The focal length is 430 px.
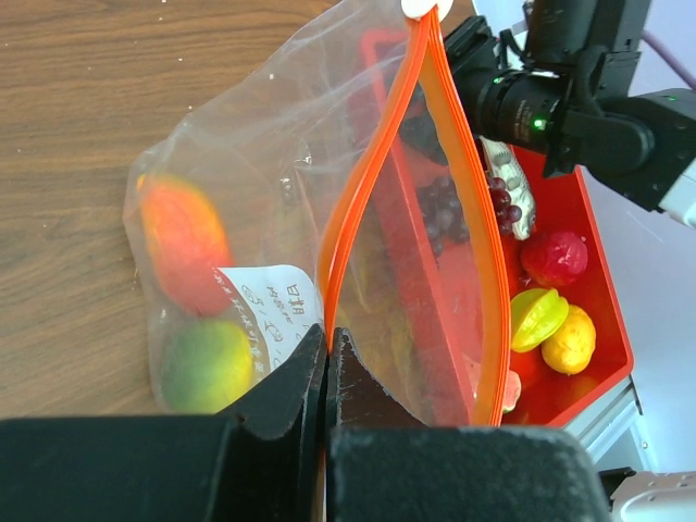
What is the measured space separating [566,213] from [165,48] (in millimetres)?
491

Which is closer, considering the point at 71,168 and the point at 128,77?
the point at 71,168

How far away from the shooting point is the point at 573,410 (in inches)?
18.31

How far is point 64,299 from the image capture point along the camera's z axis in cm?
30.8

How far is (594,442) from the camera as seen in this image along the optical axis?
0.587 metres

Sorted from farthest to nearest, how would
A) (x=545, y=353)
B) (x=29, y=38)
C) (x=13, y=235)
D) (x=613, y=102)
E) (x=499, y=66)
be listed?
(x=545, y=353) > (x=499, y=66) > (x=29, y=38) > (x=13, y=235) > (x=613, y=102)

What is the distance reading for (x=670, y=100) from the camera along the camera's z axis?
0.844 feet

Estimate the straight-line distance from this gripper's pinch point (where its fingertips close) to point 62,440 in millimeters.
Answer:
118

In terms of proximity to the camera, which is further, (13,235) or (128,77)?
(128,77)

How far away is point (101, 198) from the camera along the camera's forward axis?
1.083 ft

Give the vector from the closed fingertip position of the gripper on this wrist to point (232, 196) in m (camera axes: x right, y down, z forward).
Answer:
(-0.093, -0.081, 0.200)

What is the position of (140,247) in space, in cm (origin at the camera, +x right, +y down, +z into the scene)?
(-16.9, -1.4, 33.2)

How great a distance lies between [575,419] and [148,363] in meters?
0.544

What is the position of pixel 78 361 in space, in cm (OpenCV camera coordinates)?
(-20.3, 7.1, 30.8)

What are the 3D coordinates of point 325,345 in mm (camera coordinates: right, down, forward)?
(-8, 23, 122)

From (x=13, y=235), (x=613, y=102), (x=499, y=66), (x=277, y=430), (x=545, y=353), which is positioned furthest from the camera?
(x=545, y=353)

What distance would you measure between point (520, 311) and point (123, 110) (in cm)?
45.8

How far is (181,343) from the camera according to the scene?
33.1 centimetres

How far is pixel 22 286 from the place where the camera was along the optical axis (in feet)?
0.975

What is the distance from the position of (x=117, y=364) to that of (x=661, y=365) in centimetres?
68.6

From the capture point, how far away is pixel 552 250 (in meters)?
0.511

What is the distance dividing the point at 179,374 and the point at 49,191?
6.62 inches

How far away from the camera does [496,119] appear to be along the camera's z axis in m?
0.339

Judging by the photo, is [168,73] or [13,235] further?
[168,73]

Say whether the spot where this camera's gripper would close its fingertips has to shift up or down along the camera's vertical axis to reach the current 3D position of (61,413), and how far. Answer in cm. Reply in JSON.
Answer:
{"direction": "down", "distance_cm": 8.2}

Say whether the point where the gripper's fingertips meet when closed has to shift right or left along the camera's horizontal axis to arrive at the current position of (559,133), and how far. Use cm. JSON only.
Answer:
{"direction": "right", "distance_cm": 15.3}

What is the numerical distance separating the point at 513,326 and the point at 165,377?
0.376 m
